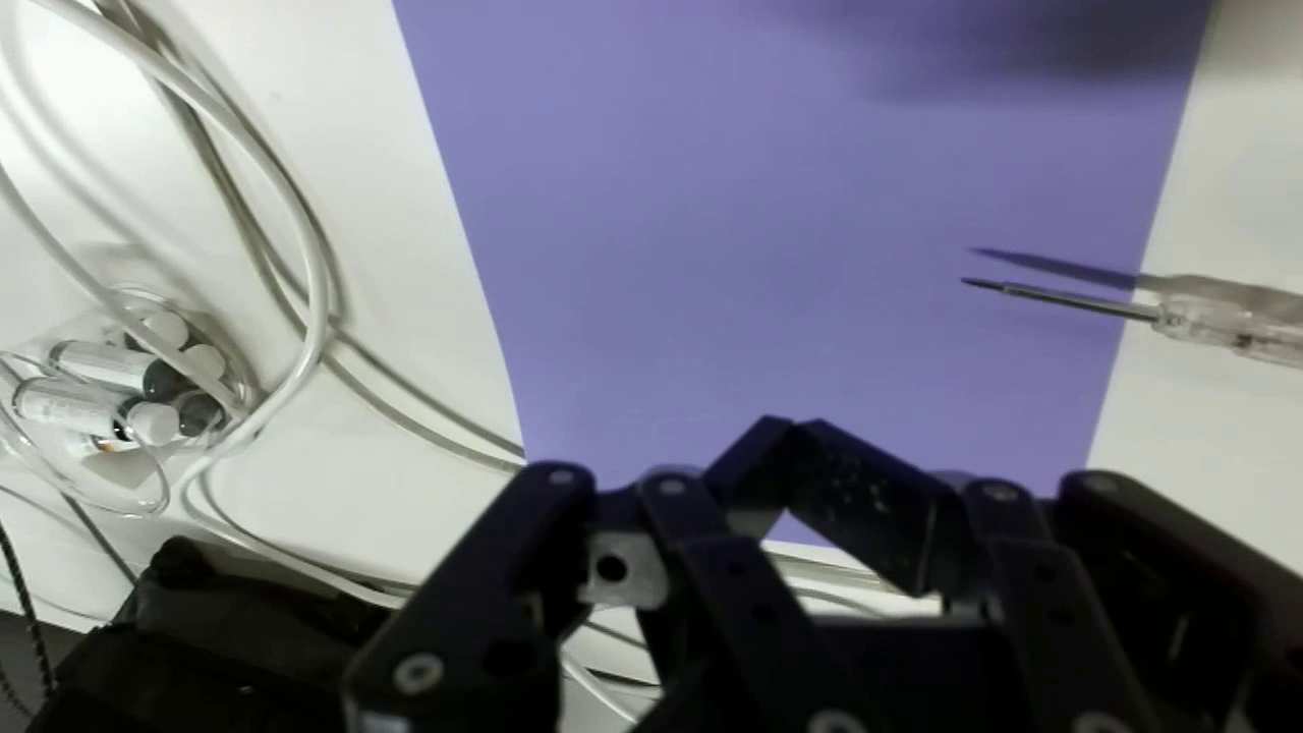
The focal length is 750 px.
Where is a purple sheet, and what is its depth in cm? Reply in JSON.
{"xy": [739, 166], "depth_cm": 27.5}
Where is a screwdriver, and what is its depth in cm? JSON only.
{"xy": [1192, 319], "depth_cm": 26.0}
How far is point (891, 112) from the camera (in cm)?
24.9
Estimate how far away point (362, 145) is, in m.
0.32
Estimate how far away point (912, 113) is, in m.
0.25
